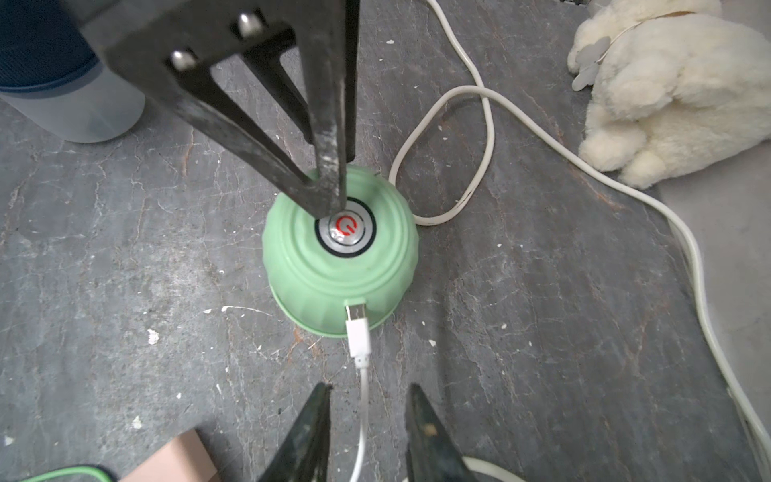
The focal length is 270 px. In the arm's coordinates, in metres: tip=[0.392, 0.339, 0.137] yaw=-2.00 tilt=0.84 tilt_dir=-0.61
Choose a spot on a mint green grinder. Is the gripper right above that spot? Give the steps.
Mint green grinder: at (338, 262)
Where the gripper would land: (341, 371)
Offset right in the picture ≈ -0.014 m
Offset up in the picture ≈ 0.049 m
Picture right, in the arm's axes = (cos(yaw), sin(yaw)) = (cos(-2.00), sin(-2.00)) = (-0.416, -0.909)
Picture up, in the arm's axes = (-sin(yaw), cos(yaw)) = (0.909, -0.416)
Move = offset right × picture right + offset up × picture up = -0.014 × (-0.416, -0.909) + 0.049 × (0.909, -0.416) = (0.050, -0.008) m
New position = tip + move = (0.392, 0.339) + (0.050, -0.008) = (0.442, 0.331) m
Length of the move = √(0.050² + (-0.008)²) = 0.051 m
Lined up (within 0.02 m)? 0.051 ≥ 0.02, so no
